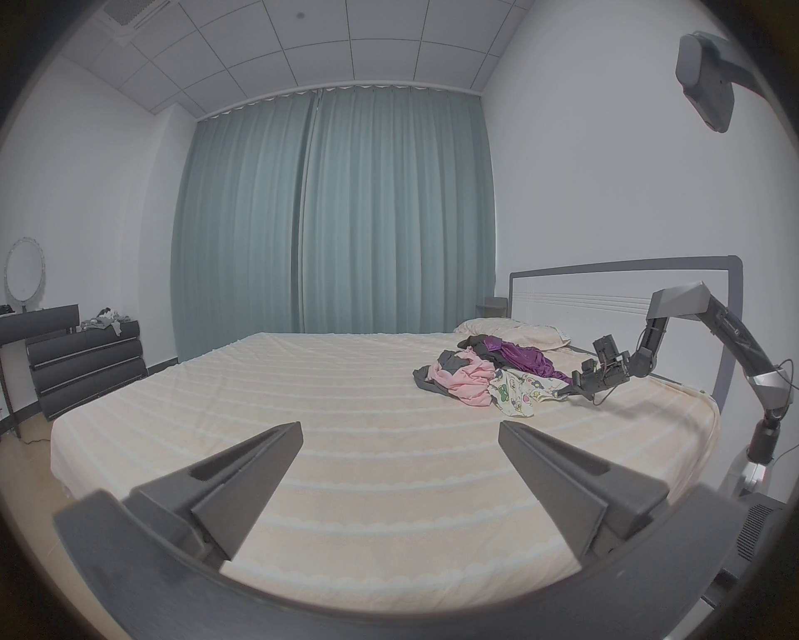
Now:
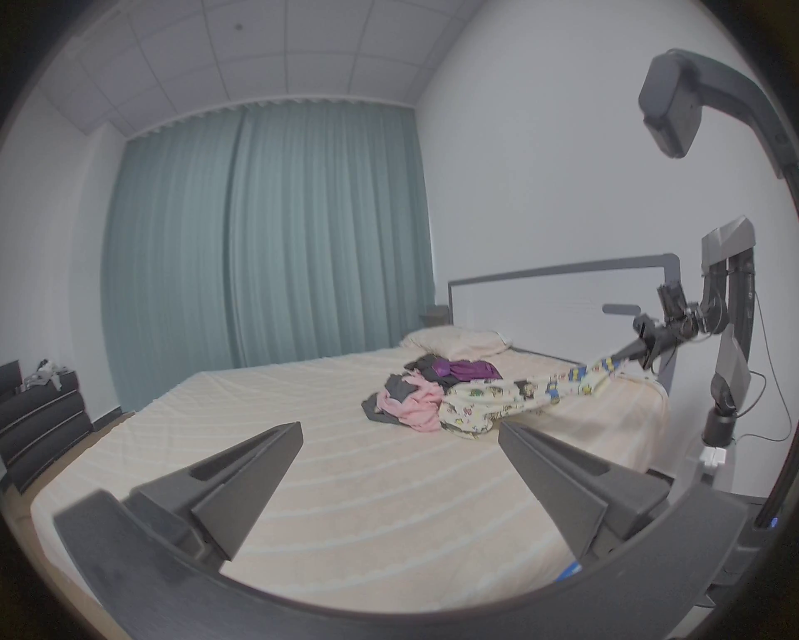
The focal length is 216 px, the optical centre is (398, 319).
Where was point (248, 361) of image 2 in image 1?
[307, 328]
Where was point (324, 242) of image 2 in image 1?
[389, 223]
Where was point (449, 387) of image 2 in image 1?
[500, 367]
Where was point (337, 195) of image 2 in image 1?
[404, 179]
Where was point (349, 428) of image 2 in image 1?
[398, 391]
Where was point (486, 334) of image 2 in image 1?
[544, 328]
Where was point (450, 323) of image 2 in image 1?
[507, 315]
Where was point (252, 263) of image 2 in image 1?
[319, 239]
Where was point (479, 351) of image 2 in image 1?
[535, 344]
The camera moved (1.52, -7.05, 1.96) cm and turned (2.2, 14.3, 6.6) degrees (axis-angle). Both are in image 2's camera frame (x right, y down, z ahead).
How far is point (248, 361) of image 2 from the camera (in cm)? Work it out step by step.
Match in image 1: (307, 328)
Lens distortion: too large to triangulate
Estimated depth: about 150.1 cm
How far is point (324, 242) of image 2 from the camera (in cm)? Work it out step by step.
Match in image 1: (389, 223)
Lens distortion: small
Without the rotation = (389, 223) rotated by (-2.2, -14.3, -6.6) degrees = (323, 233)
Disparity in y = 233 - 242 = -9 px, too small to triangulate
Estimated depth: about 165.3 cm
